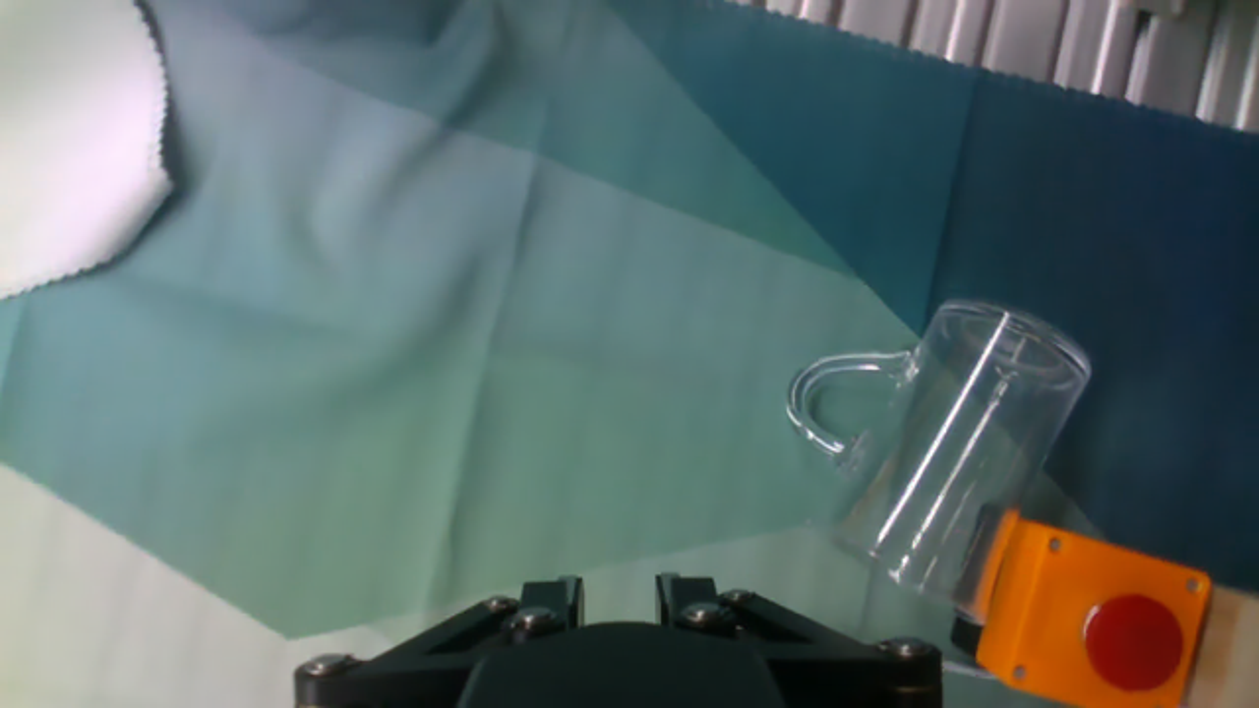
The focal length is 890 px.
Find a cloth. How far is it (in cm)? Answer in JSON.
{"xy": [85, 185], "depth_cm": 44.5}
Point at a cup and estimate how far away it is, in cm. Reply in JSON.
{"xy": [941, 461], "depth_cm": 43.7}
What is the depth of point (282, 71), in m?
0.455
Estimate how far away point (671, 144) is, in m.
0.459
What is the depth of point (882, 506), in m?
0.447
